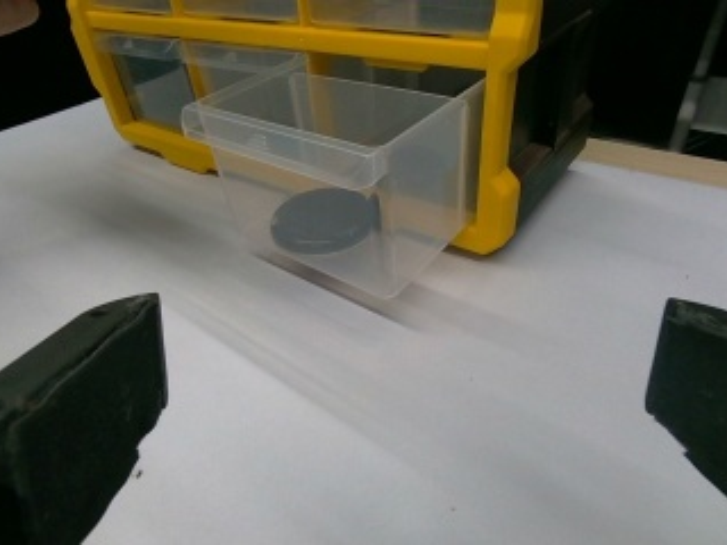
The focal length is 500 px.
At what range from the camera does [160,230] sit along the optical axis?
35.4 cm

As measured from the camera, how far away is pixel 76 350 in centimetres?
7.0

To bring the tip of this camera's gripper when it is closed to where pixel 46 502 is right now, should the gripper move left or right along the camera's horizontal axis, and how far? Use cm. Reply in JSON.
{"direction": "left", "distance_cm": 4.7}

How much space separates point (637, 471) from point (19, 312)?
0.33 m

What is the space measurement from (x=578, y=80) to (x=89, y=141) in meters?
0.47

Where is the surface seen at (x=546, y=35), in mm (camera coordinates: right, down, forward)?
(86, -112, 232)

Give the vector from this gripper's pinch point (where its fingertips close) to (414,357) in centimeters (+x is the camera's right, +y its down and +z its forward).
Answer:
(1.8, 3.5, 12.8)

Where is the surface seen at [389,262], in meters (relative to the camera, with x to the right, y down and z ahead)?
(0.012, -0.005, 0.230)

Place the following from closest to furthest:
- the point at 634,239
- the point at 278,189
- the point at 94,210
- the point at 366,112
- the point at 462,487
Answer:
1. the point at 462,487
2. the point at 278,189
3. the point at 366,112
4. the point at 634,239
5. the point at 94,210

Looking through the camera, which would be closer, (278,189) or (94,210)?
(278,189)

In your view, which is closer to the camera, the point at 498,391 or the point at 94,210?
the point at 498,391

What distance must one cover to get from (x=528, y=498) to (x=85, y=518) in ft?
0.52

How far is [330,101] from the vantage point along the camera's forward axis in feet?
0.92

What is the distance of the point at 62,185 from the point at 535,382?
0.42m

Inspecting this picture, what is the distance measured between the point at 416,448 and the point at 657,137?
189.9 cm

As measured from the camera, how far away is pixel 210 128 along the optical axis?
0.23 m

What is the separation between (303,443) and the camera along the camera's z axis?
20.8cm

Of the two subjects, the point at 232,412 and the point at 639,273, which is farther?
the point at 639,273

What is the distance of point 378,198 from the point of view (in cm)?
20.9

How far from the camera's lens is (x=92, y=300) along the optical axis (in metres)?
0.30

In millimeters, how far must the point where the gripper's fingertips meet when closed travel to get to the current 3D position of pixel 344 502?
110

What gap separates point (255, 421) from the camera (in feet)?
0.72

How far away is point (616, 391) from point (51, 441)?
0.22 meters

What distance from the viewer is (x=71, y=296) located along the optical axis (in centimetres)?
30.2

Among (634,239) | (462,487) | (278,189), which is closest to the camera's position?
(462,487)

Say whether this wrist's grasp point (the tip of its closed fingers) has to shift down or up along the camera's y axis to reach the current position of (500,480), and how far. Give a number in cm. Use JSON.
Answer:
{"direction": "down", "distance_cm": 7.2}

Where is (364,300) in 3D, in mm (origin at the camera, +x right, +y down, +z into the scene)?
(1, 16, 276)
